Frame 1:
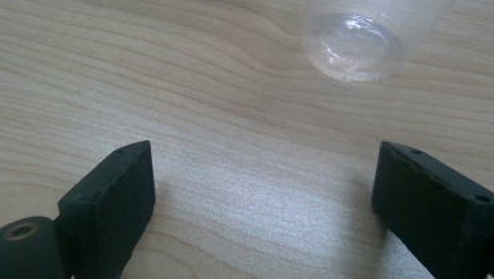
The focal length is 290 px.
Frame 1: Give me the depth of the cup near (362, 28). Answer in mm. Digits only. 126
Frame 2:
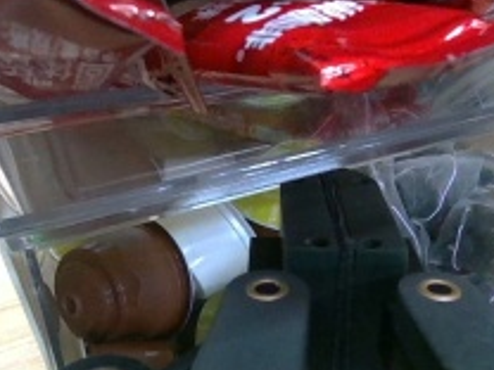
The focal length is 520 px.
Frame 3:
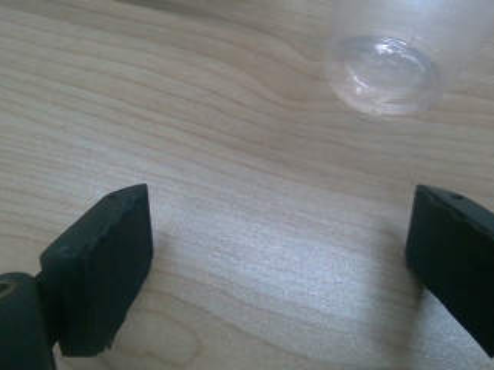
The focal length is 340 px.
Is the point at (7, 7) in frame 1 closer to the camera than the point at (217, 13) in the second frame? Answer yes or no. No.
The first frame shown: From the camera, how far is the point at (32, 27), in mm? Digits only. 146
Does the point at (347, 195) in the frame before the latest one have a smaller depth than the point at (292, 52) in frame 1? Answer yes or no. Yes.
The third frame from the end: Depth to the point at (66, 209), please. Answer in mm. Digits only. 58
